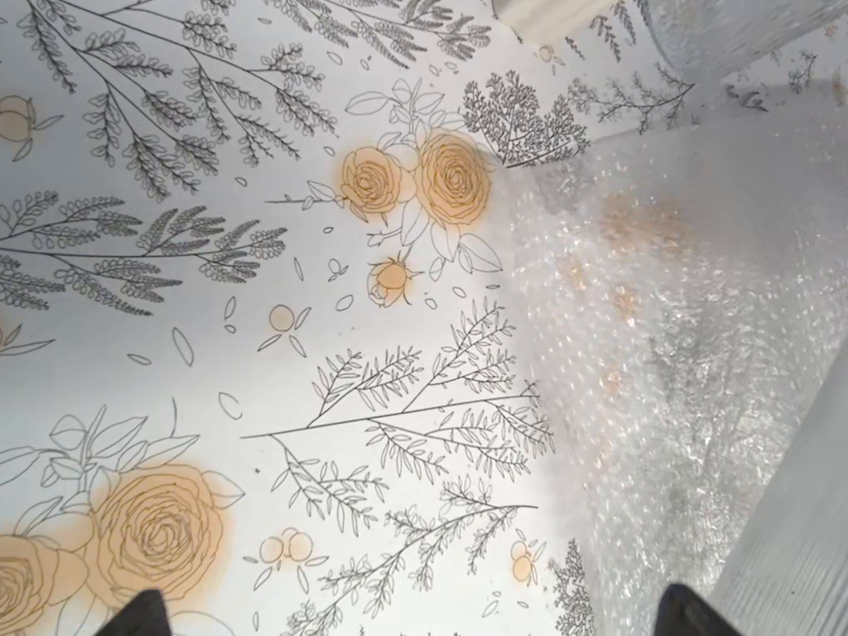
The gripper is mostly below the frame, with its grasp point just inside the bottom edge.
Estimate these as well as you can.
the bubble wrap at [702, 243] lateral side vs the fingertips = right
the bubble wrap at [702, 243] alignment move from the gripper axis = right by 177 mm, then down by 34 mm
